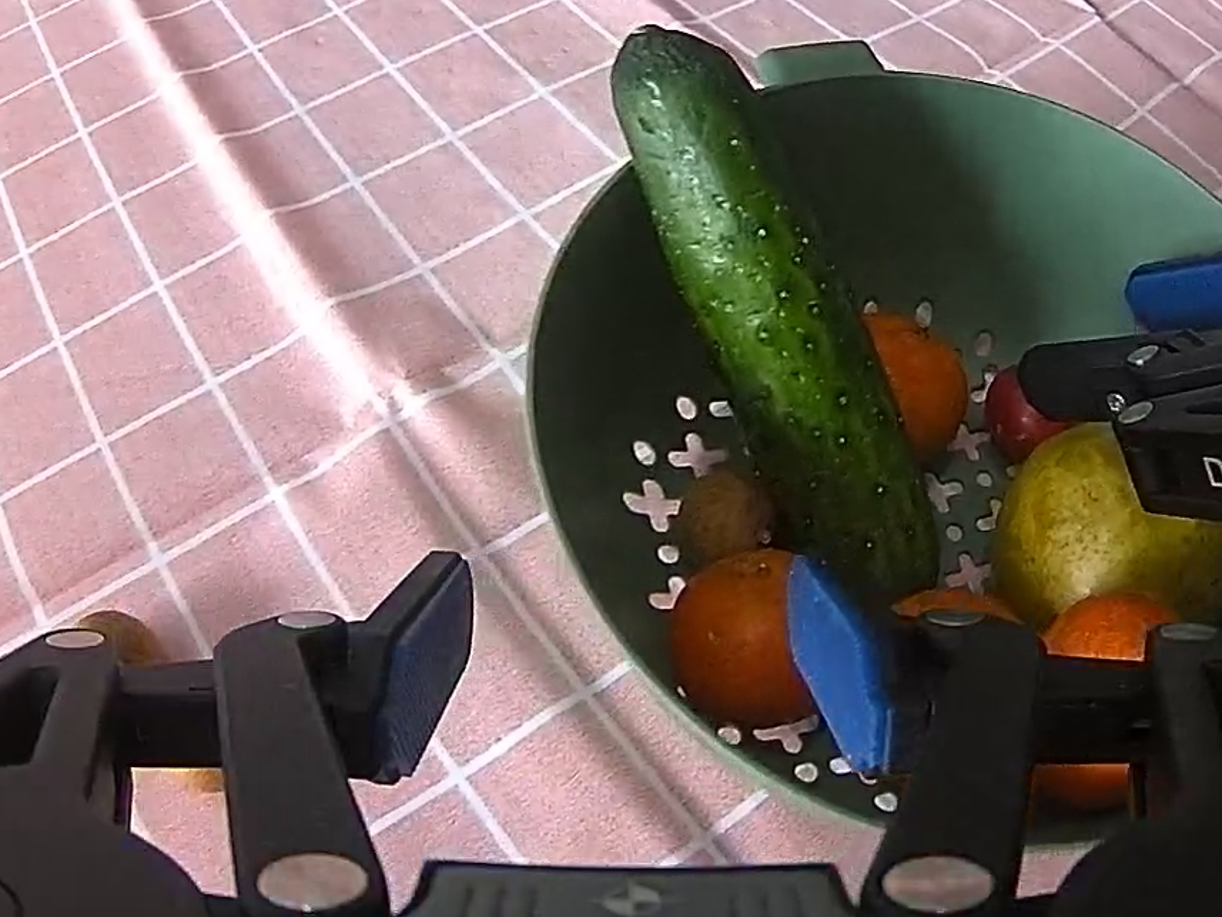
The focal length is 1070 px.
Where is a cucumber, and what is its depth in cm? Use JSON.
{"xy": [767, 311], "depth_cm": 23.0}
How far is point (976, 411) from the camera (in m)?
0.31
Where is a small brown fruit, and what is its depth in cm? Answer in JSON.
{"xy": [725, 514], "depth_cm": 25.6}
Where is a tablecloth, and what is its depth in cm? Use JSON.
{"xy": [126, 254], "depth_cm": 33.2}
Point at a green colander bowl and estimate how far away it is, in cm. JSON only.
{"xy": [1053, 168], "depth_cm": 27.7}
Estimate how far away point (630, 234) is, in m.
0.25
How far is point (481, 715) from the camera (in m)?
0.25
